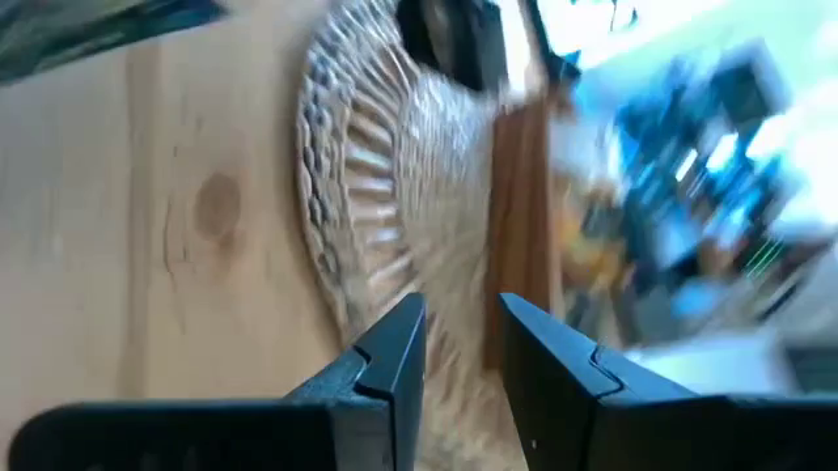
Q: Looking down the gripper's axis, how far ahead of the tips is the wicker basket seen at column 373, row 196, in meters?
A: 0.128
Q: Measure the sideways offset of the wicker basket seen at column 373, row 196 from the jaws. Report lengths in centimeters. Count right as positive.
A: -4.0
